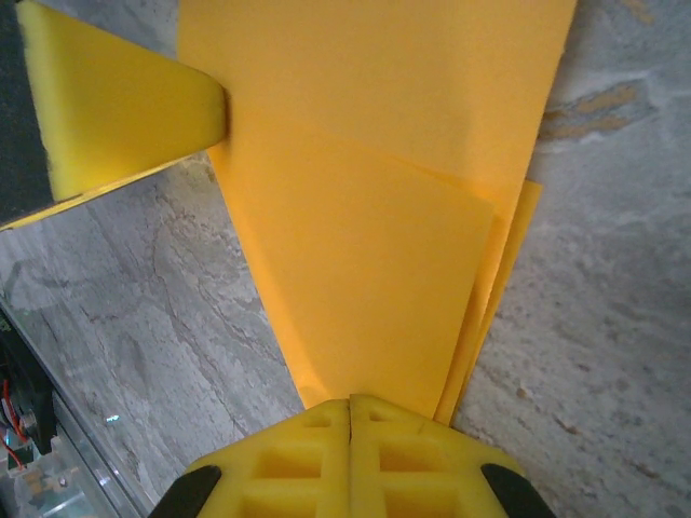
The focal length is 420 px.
the spot at x=545, y=127 depth (from camera)	0.06 metres
camera-to-spot at x=219, y=418 distance	0.14 metres
the spot at x=130, y=75 distance to camera	0.08 metres
the spot at x=311, y=359 range from camera	0.10 metres
lens-to-spot at x=488, y=204 distance	0.07 metres
the spot at x=108, y=35 z distance from camera	0.08 metres
